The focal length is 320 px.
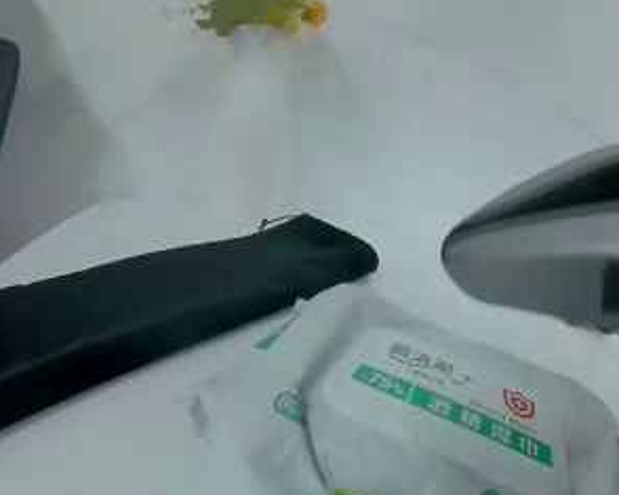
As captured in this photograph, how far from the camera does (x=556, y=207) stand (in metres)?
0.108

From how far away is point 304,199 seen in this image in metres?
0.556

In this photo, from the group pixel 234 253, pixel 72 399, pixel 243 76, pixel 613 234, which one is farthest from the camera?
pixel 243 76

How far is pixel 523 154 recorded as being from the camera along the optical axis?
1.812 feet

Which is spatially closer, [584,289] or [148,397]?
[584,289]

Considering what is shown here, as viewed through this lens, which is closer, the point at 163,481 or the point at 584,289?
the point at 584,289

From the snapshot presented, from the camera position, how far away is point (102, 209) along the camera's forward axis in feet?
1.491

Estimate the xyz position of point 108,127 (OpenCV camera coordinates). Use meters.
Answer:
(-0.309, -0.200, 0.484)

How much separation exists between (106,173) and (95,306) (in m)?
0.411

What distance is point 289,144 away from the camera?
0.525 metres

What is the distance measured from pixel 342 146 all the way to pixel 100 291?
0.427 metres

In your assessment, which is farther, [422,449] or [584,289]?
[422,449]

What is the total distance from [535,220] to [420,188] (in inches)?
19.58

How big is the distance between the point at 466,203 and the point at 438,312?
14.98 inches

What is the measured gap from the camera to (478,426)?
96 mm

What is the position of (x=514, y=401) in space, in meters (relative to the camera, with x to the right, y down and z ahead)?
(0.086, 0.060, 0.105)

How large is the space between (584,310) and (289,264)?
0.214 meters

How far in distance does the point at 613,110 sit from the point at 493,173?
1.135 ft

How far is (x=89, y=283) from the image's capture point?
20.4 centimetres

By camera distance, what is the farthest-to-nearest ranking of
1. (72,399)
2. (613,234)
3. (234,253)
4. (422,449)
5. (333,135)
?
(333,135)
(234,253)
(72,399)
(422,449)
(613,234)

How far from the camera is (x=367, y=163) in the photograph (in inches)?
21.38

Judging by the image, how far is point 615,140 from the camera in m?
0.545

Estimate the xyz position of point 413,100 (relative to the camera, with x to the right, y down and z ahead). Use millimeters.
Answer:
(159, -248, 513)
